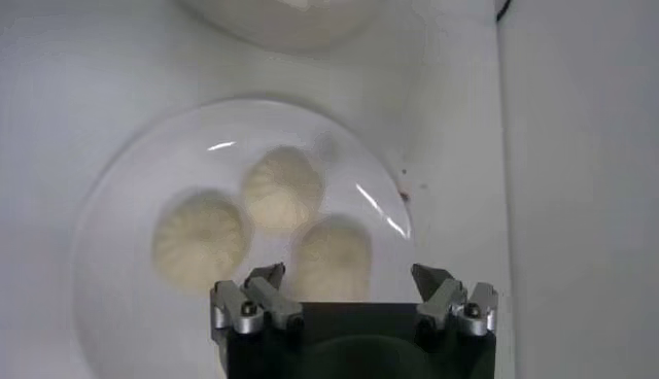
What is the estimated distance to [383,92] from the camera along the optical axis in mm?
398

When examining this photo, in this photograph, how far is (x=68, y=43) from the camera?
0.323 m

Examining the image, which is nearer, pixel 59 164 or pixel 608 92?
pixel 59 164

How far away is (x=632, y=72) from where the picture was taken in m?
0.323

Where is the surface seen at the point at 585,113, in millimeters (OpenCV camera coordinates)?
(276, -84, 366)

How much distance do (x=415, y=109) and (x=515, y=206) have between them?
6.96 inches

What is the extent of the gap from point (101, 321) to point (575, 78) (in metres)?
0.544

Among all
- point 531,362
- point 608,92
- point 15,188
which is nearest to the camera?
point 15,188

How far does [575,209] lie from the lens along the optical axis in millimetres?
367

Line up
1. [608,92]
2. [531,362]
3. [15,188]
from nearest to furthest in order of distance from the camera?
1. [15,188]
2. [608,92]
3. [531,362]

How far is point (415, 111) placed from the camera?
40.4cm

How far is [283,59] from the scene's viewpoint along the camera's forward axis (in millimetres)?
373

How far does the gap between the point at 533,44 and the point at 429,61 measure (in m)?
0.152

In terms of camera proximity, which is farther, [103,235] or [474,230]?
[474,230]

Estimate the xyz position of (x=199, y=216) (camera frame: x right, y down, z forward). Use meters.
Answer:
(-0.128, 0.025, 0.322)

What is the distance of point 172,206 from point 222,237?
0.055 m

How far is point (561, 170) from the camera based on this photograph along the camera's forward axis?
38.7 cm

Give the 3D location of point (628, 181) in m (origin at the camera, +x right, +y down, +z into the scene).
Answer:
(0.279, -0.009, 0.316)

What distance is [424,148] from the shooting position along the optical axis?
399 millimetres

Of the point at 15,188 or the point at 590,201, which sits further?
the point at 590,201

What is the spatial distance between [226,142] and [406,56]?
0.242 metres

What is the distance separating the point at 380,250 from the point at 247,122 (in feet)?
0.633

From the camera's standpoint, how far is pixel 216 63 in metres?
0.355
